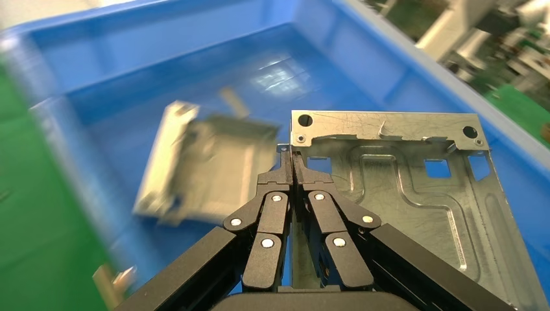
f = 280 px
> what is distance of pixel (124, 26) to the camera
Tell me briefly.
Around 27.6 centimetres.
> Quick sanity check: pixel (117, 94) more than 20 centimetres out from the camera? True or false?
true
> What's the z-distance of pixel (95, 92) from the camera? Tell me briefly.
I'd estimate 29.1 centimetres.
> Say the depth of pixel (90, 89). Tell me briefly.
It's 29.1 centimetres away.
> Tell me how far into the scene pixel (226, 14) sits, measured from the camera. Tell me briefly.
Estimated at 35.2 centimetres.
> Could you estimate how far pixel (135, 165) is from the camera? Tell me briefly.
About 26.5 centimetres.
